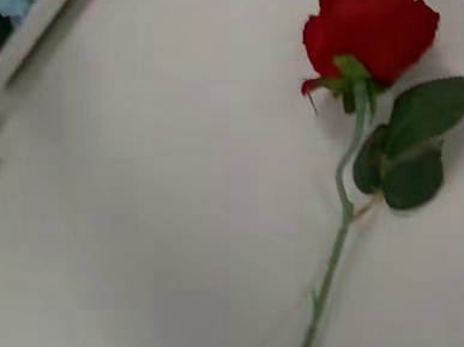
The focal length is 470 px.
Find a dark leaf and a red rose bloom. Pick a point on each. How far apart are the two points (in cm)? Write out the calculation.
Dark leaf: pixel (416, 115), depth ≈ 28.2 cm
Red rose bloom: pixel (386, 30), depth ≈ 27.8 cm
Difference across the image ≈ 5.3 cm
Depth difference = 28.2 - 27.8 = 0.4 cm
Straight-line distance = √(difference across the image² + depth difference²) = √(5.3² + 0.4²) = 5.3 cm
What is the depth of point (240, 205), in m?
0.36
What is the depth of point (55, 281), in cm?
43.5
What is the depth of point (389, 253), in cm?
29.4
